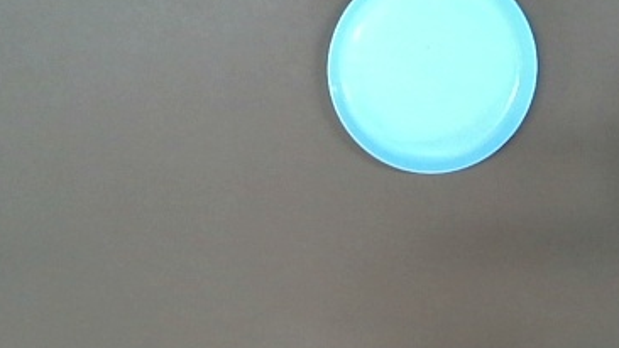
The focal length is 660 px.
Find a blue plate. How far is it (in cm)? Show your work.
Position in the image: (432, 51)
Endpoints: (328, 67), (536, 67)
Apparent size = 536 - 328 = 208 px
Actual size ≈ 18.5 cm
Distance from the camera = focal length · actual size / apparent size = 660 · 18.5 / 208 = 58.7 cm
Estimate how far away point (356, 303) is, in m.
0.64
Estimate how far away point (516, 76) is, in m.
0.59
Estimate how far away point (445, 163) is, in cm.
60.4
